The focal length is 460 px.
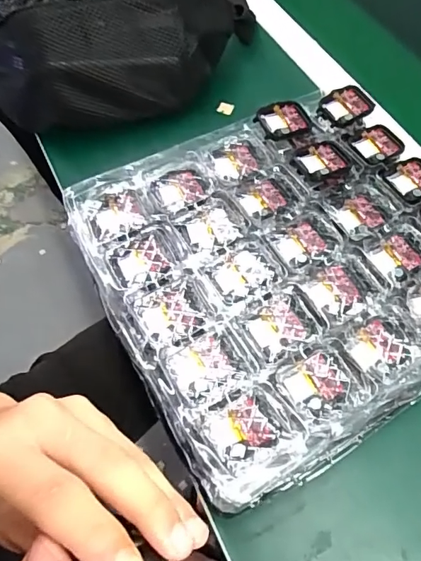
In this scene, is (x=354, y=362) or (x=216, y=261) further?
(x=216, y=261)

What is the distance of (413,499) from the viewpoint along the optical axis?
302mm

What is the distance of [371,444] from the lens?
32.2 cm

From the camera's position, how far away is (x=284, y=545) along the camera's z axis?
0.300 meters

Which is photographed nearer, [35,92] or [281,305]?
[281,305]

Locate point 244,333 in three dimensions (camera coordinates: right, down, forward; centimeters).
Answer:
(2.6, 3.7, 31.7)

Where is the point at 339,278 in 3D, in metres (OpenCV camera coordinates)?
(0.097, -0.002, 0.327)

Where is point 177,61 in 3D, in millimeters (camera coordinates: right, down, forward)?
(-27, -215, 458)

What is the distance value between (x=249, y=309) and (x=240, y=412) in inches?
2.84

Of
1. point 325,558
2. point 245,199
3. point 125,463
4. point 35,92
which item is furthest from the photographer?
point 35,92

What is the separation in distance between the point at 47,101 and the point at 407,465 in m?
0.448

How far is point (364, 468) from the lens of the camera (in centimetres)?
31.5

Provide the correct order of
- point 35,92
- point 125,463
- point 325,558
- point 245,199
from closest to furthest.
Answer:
point 125,463 < point 325,558 < point 245,199 < point 35,92

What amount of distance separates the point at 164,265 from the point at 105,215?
72mm

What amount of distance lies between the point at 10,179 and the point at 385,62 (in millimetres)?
1170

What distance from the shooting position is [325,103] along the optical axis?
0.412 meters

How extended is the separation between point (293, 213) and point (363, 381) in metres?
0.144

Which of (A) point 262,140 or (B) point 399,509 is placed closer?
(B) point 399,509

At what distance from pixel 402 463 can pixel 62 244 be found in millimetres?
1150

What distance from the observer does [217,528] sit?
30.9 centimetres

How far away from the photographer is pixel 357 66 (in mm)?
568

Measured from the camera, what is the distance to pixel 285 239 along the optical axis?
35.4 centimetres

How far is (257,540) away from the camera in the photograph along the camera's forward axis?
0.304m
